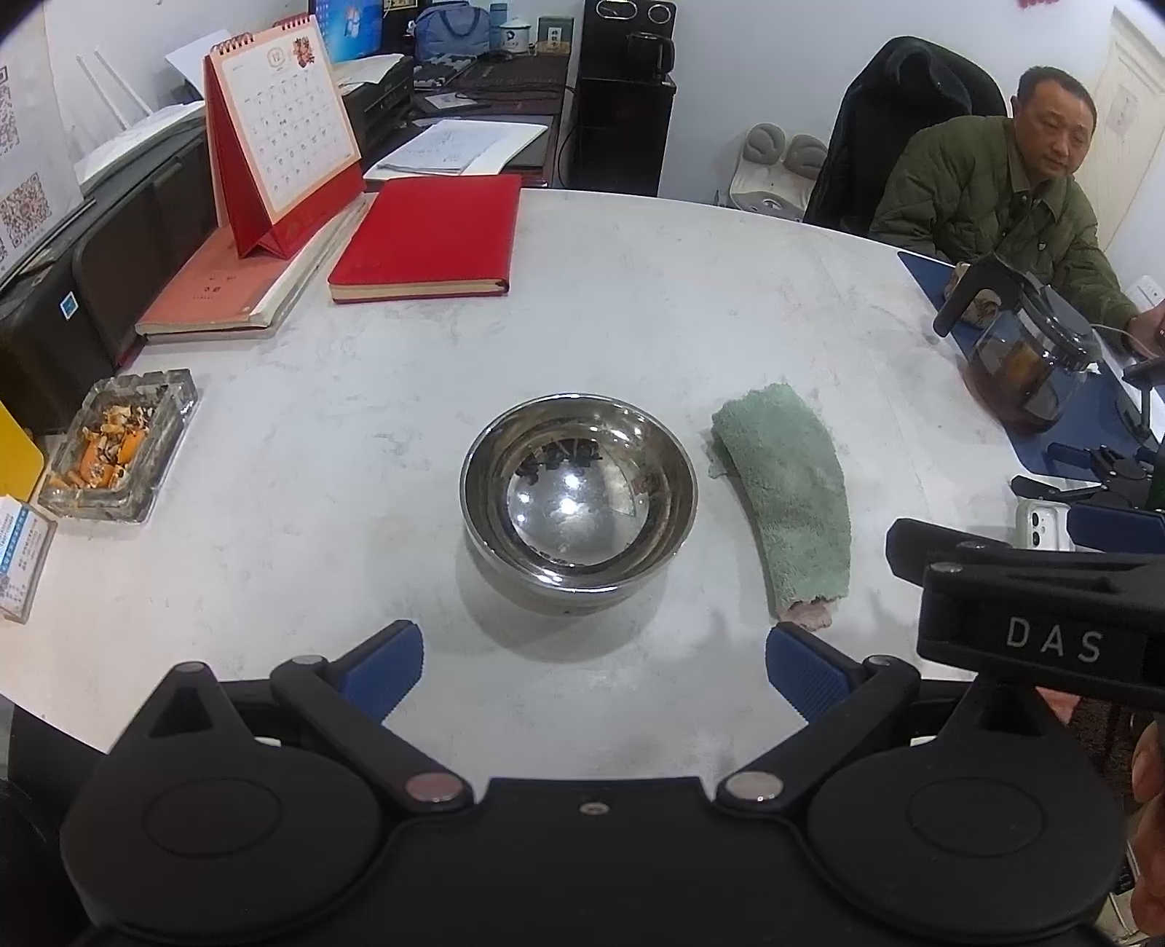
[request] Where in the image can you see a folded green cloth?
[reply] (789, 502)
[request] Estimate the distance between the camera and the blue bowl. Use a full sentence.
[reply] I can't answer that: there isn't a blue bowl in the photo.
[request] Can you see the white marble table? Answer yes or no.
[reply] Yes.
[request] is there a shiny steel bowl here
Answer yes or no.
[reply] Yes.
[request] Give a pixel on a desk calendar, and its distance along the optical axis in meters.
[reply] (281, 132), 0.37 m
